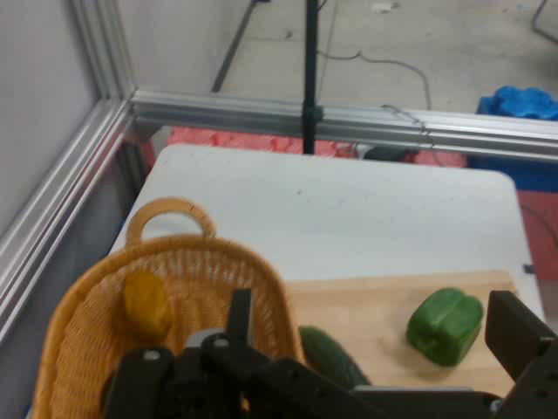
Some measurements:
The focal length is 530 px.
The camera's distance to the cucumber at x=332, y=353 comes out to 59 cm.
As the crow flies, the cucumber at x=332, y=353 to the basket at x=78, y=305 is 29 cm.
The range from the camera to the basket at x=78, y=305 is 60 cm.
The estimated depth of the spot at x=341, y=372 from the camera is 58 cm.
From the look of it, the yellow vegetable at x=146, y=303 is 59 cm from the camera.
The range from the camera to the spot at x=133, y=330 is 60 cm.
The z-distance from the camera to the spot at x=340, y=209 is 80 cm.
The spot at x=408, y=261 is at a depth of 72 cm.
